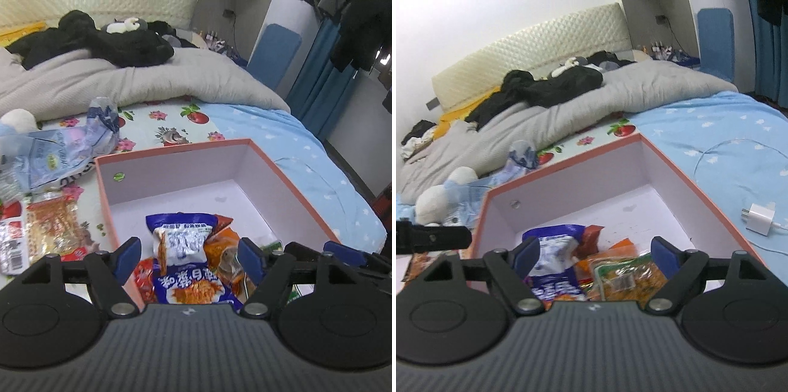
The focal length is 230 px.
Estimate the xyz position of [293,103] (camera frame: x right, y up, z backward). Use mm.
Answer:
(1054, 986, -2133)

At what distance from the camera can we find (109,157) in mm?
315

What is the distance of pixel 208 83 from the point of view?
695 mm

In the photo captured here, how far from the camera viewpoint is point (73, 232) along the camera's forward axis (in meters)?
0.337

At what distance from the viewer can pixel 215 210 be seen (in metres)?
0.446

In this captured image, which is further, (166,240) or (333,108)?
(333,108)

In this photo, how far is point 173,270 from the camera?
1.000 feet

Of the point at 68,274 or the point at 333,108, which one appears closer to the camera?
the point at 68,274

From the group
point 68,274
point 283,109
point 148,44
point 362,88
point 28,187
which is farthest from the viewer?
point 362,88

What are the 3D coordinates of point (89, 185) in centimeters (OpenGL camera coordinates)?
(-20.6, 1.8, -40.5)

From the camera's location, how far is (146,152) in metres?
0.346

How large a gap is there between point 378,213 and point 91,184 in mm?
1686

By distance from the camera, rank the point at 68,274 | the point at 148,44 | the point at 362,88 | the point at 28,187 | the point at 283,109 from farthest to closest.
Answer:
1. the point at 362,88
2. the point at 283,109
3. the point at 148,44
4. the point at 28,187
5. the point at 68,274

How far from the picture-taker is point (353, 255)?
0.639 feet

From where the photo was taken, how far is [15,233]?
29.3 centimetres

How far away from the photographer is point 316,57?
1.713 meters

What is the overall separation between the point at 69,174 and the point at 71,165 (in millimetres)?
27

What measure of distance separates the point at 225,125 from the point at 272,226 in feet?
1.209

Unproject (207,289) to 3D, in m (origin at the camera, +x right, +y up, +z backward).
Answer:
(0.017, -0.134, -0.305)

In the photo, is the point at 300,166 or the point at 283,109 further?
the point at 283,109

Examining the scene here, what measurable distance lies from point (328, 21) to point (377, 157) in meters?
1.375

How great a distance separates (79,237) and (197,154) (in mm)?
252

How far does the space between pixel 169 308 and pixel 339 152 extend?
8.184 feet
